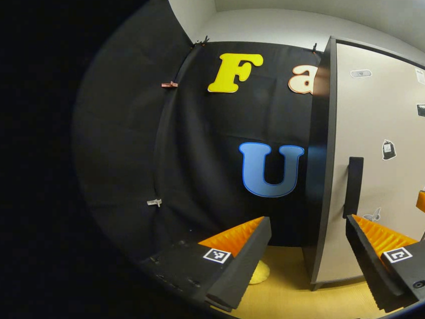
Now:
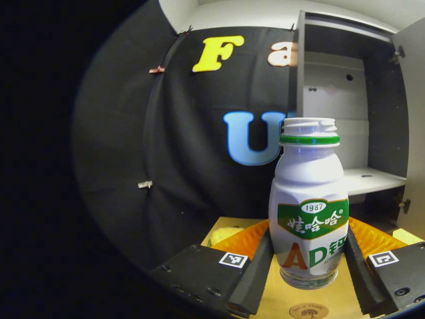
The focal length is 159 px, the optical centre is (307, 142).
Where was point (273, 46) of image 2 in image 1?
[295, 70]
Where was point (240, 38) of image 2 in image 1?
[259, 57]
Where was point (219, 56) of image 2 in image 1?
[237, 77]
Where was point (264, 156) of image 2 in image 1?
[279, 189]
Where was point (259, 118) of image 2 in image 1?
[277, 151]
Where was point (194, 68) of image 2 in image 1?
[209, 88]
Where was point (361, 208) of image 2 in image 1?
hidden
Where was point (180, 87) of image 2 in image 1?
[194, 107]
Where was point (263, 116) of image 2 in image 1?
[281, 149]
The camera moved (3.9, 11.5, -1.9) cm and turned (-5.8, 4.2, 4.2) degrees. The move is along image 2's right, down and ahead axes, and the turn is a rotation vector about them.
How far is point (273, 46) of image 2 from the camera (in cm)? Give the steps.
Match in image 1: (295, 70)
Lens distortion: too large to triangulate
Estimated depth ≈ 82.6 cm
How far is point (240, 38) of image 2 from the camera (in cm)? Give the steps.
Match in image 1: (259, 57)
Lens distortion: too large to triangulate
Estimated depth ≈ 74.8 cm
